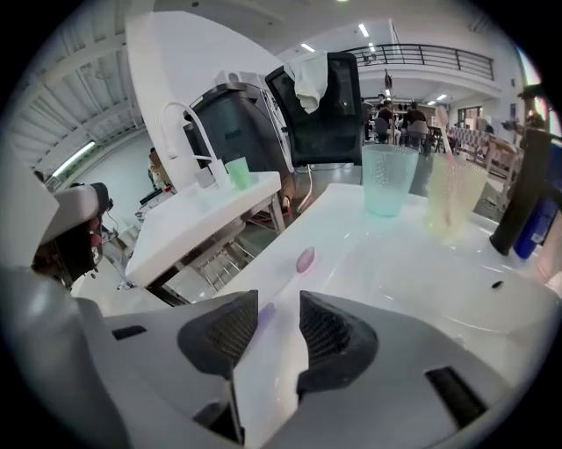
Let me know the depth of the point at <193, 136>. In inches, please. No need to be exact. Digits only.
33
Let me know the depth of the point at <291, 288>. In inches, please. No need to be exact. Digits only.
5
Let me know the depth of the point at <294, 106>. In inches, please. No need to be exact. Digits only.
24
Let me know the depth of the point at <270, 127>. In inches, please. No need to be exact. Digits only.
34
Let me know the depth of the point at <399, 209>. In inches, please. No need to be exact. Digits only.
6
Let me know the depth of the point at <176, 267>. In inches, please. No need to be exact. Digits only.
10
